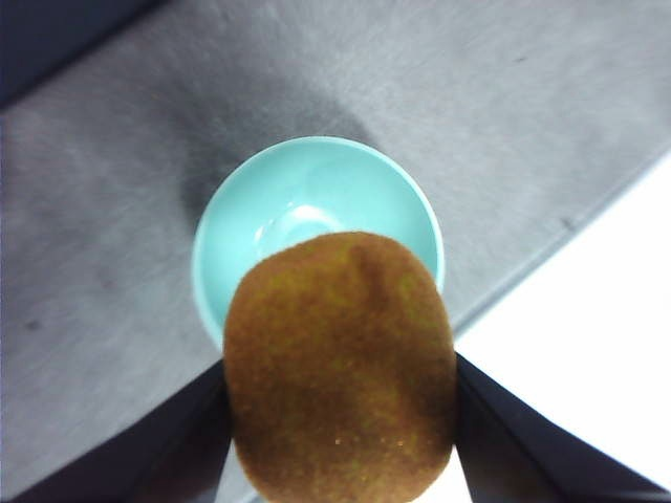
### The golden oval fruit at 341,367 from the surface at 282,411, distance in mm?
about 15 mm

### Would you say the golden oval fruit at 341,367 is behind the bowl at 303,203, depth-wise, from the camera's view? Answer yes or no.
no

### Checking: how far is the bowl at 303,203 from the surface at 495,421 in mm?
about 200 mm

